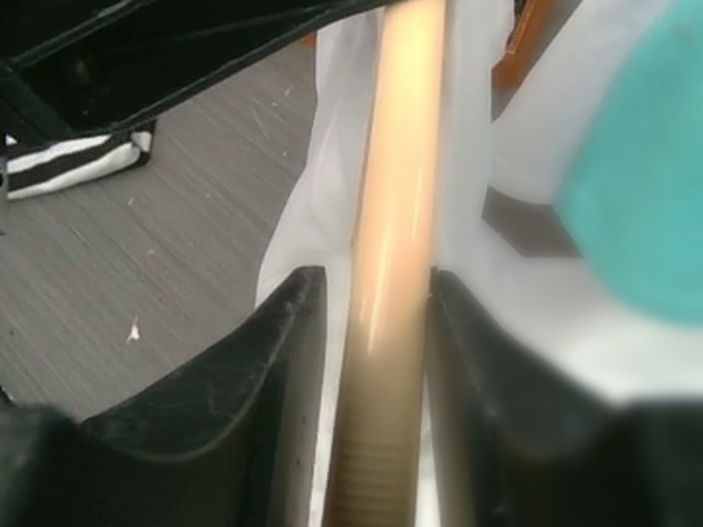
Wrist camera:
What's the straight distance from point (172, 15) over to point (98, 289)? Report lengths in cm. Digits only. 53.5
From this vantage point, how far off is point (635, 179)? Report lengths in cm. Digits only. 25.7
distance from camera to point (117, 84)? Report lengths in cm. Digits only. 13.3
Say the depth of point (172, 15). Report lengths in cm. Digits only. 12.8
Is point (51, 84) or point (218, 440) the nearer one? point (218, 440)
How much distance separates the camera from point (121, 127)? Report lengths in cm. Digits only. 13.4
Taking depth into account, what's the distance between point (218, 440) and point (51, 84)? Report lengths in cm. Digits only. 8.1
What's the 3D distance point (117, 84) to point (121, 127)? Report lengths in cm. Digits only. 0.7
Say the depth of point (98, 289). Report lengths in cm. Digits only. 63.0
